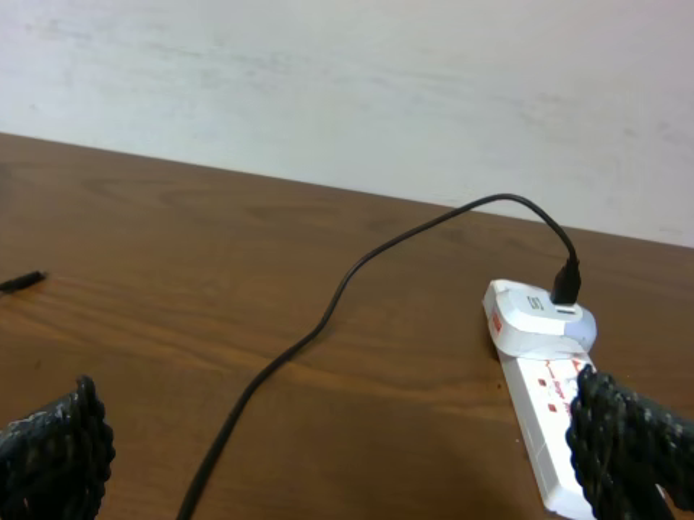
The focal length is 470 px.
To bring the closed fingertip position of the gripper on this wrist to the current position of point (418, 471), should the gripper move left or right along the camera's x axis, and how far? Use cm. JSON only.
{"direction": "right", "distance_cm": 4.5}

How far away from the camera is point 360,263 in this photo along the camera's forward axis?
0.45 m

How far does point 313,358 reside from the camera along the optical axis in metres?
0.34

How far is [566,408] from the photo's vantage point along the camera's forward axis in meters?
0.29

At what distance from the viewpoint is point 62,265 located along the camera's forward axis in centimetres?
39.4

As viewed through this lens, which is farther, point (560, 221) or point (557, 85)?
point (560, 221)

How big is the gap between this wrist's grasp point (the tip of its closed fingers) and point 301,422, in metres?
0.21

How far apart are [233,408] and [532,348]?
20.4cm

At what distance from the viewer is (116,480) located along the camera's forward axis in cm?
24.2

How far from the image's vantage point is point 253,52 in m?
0.54

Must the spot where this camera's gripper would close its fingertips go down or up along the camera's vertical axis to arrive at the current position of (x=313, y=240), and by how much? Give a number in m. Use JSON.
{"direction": "up", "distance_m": 0.055}

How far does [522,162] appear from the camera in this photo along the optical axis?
0.59 meters

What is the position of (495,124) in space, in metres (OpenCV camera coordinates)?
(0.177, -0.162, 0.567)

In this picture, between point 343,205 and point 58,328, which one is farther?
point 343,205

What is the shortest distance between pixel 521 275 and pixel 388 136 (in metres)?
0.23

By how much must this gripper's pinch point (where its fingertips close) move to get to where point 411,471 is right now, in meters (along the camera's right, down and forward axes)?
(0.040, 0.088, 0.177)

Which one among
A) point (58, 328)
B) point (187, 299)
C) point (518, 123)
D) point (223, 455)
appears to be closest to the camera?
point (223, 455)

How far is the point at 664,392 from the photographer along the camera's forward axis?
1.178ft

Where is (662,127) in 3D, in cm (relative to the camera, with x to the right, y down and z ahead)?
(36.8, -15.4, 55.4)

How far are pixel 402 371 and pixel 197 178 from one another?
0.38m

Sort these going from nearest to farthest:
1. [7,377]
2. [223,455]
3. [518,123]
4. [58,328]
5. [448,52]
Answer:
[223,455] < [7,377] < [58,328] < [448,52] < [518,123]

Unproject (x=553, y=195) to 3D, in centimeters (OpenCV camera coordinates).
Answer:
(26.2, -8.2, 60.6)

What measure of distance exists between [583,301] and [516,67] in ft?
0.89

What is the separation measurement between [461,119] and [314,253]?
0.26 metres

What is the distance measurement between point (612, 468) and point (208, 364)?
282mm

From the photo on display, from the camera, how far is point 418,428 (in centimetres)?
29.9

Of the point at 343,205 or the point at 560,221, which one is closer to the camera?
the point at 343,205
